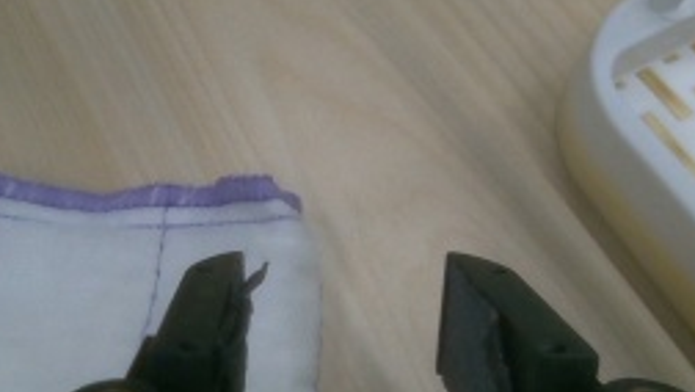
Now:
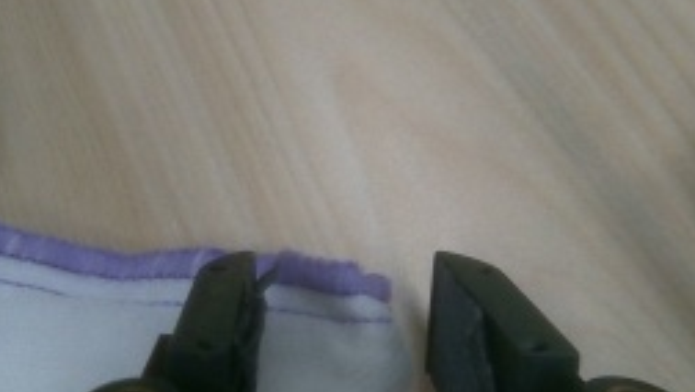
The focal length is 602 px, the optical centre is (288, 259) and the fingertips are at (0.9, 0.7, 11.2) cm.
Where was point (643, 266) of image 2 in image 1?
[491, 184]
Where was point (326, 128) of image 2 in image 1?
[252, 98]
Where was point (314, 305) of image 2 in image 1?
[243, 213]
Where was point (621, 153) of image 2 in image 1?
[474, 106]
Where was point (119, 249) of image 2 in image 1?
[95, 191]
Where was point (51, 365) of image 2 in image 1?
[39, 277]
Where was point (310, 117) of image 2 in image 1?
[239, 90]
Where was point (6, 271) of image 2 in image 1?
[6, 208]
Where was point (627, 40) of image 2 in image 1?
[475, 26]
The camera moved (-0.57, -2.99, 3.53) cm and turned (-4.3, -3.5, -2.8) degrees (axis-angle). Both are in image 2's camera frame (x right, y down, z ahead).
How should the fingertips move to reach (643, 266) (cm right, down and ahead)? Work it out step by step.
Match in image 1: (491, 184)
Lens distortion: small
With the camera's turn undone = (491, 184) rotated by (4.3, 3.5, 2.8) degrees = (540, 147)
Disparity in y = 147 − 266 = -119 px
Pixels from centre = 147 − 259 = -112 px
Depth = (focal length × move down − pixels from centre × move ahead) ÷ disparity = (602 × (-2.99) − (-112) × 3.53) ÷ (-119) = (-1799.98 − (-395.36)) ÷ (-119) = -1404.62 ÷ (-119) = 11.8 cm
Right of the camera = (x − centre x) × depth ÷ focal length = (643 − 288) × 11.8 ÷ 602 = 7.0 cm
Down from the camera = (y − centre y) × depth ÷ focal length = (266 − 259) × 11.8 ÷ 602 = 0.1 cm
From the fingertips = (right, down, depth) − fingertips = (7.0, 0.1, 11.8) − (0.9, 0.7, 11.2) = (6.1, -0.6, 0.6) cm
Between the fingers? no
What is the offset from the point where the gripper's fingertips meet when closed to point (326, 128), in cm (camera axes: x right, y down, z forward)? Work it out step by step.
Match in image 1: (252, 98)
Lens distortion: small
With the camera's turn undone = (252, 98) rotated by (4.3, 3.5, 2.8) degrees = (298, 48)
Disparity in y = 48 − 128 = -80 px
Pixels from centre = 48 − 259 = -211 px
Depth = (focal length × move down − pixels from centre × move ahead) ÷ disparity = (602 × (-2.99) − (-211) × 3.53) ÷ (-80) = (-1799.98 − (-744.83)) ÷ (-80) = -1055.15 ÷ (-80) = 13.2 cm
Right of the camera = (x − centre x) × depth ÷ focal length = (326 − 288) × 13.2 ÷ 602 = 0.8 cm
Down from the camera = (y − centre y) × depth ÷ focal length = (128 − 259) × 13.2 ÷ 602 = -2.9 cm
From the fingertips = (right, down, depth) − fingertips = (0.8, -2.9, 13.2) − (0.9, 0.7, 11.2) = (-0.1, -3.6, 2.0) cm
Between the fingers? no
